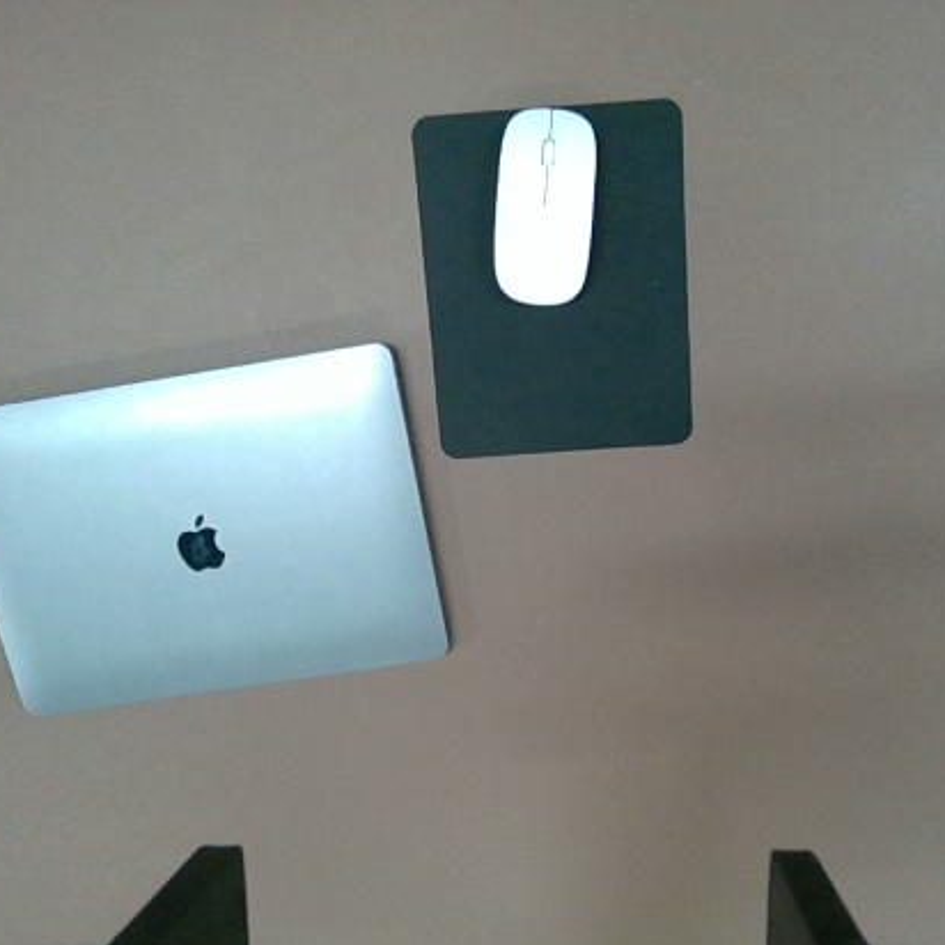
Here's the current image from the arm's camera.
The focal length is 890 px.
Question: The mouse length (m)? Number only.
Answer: 0.114

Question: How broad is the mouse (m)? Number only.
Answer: 0.058

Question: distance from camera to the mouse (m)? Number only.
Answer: 0.526

